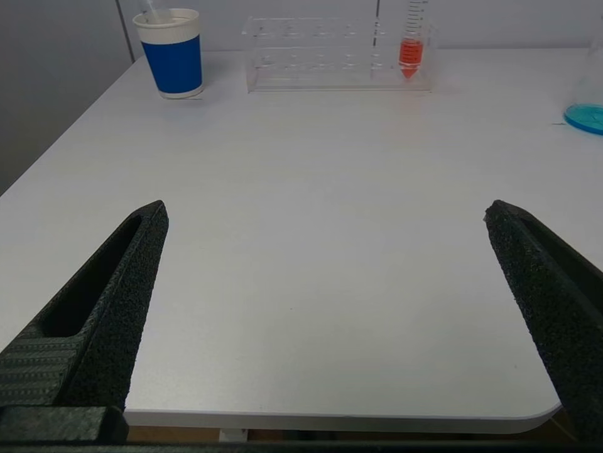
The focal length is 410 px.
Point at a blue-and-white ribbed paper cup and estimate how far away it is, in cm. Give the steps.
Location: (169, 39)
Endpoints: (147, 59), (199, 49)
Size in the image = √((199 - 147)² + (59 - 49)²) = 53 px
Actual size ≈ 6.5 cm
Distance from the camera = focal length · actual size / size in the image = 410 · 6.5 / 53 = 50.3 cm
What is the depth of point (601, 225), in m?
0.313
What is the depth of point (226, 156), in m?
0.408
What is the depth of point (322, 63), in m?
0.534
